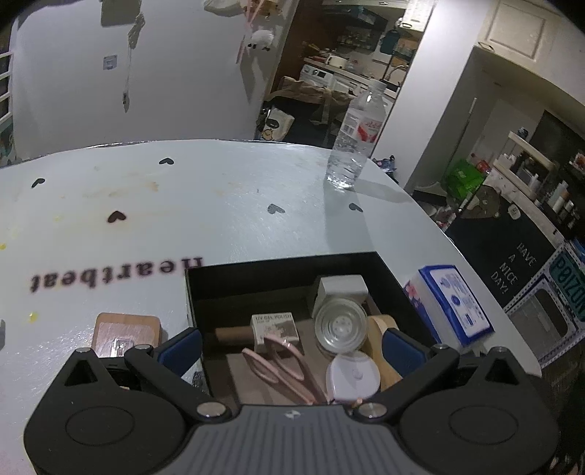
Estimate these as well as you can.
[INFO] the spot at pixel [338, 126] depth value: 112 cm
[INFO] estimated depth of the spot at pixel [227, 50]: 77 cm
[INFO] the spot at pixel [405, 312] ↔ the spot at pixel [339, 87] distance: 250 cm
